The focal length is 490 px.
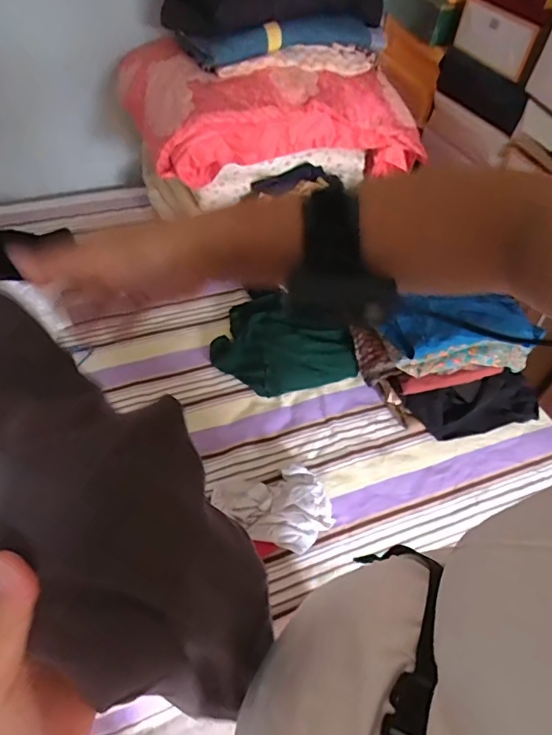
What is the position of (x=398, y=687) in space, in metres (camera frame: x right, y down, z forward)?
(0.070, 0.185, 0.281)

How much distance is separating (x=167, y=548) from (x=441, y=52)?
1.63 meters

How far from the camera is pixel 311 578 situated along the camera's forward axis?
0.92 m

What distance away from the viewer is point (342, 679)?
29.1 centimetres

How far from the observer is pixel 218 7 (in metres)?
1.13

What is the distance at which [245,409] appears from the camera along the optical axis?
3.792 ft

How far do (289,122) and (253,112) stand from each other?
98mm

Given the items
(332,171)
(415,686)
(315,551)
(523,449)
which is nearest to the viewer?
(415,686)

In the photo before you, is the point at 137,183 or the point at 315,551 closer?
the point at 315,551

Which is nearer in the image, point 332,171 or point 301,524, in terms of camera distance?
point 301,524

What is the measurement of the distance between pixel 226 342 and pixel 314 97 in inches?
25.32

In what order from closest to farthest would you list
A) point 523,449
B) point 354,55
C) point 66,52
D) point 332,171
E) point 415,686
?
1. point 415,686
2. point 523,449
3. point 354,55
4. point 332,171
5. point 66,52

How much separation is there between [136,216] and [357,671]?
156.0 centimetres

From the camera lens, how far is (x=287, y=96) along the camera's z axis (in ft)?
3.99

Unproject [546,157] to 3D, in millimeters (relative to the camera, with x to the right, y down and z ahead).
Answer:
(664, -517, 1196)

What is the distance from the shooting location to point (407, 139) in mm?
1364

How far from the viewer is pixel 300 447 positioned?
1100 mm

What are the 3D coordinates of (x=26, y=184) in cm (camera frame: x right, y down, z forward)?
(-107.8, -79.1, 210.4)

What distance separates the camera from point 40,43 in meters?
1.65

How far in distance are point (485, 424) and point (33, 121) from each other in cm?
196.0

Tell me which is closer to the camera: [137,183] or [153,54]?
[153,54]

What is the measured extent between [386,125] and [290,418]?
33.22 inches

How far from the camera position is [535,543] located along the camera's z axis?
0.767ft
